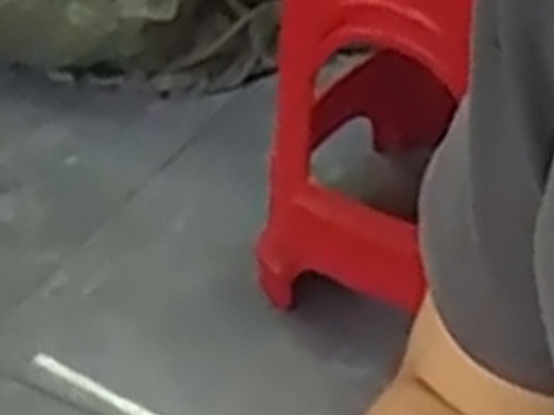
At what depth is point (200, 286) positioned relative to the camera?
5.183ft

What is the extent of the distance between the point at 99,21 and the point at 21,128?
19.4cm

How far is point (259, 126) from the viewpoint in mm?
1754

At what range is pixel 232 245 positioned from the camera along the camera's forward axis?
63.83 inches

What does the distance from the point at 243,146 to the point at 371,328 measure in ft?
0.998

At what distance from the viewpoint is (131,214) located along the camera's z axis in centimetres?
166.0

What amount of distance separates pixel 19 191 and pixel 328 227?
0.430 metres

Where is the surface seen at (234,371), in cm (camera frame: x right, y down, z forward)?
(-4.5, 17.0, 147.4)

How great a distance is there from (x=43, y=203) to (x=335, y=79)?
39.4cm

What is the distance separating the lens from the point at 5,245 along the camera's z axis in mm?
1628

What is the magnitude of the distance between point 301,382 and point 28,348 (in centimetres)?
29.9

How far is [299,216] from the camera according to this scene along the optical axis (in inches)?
57.69

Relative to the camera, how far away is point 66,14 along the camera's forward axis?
1.709 meters

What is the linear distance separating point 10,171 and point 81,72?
0.178 metres

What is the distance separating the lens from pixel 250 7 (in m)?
1.840

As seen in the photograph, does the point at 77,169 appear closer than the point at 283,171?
No

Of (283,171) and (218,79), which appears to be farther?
(218,79)

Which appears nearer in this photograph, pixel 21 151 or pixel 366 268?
pixel 366 268

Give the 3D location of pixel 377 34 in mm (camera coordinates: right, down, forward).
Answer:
(93, -159, 1310)

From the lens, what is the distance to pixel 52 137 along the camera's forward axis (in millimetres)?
1777

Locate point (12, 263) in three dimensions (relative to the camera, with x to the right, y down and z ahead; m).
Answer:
(-0.302, 0.064, 1.597)
